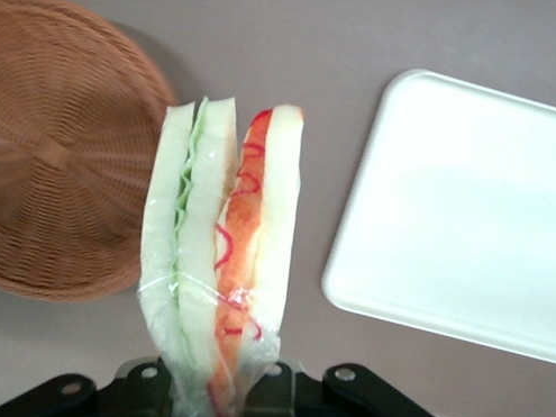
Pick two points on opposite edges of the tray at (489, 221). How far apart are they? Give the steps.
Real span ~ 26.9 cm
Edges: (469, 341), (530, 101)
Apparent span = sqrt((530 - 469)**2 + (341 - 101)**2) = 248 px
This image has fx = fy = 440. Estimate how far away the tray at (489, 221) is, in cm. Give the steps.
Distance from the camera = focal length * real span / apparent span = 440 * 26.9 / 248 = 47.7 cm
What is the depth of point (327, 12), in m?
0.412
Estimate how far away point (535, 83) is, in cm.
42.0
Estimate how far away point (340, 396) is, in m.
0.104
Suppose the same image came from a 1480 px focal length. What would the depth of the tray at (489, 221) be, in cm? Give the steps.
Distance from the camera = focal length * real span / apparent span = 1480 * 26.9 / 248 = 160.5 cm
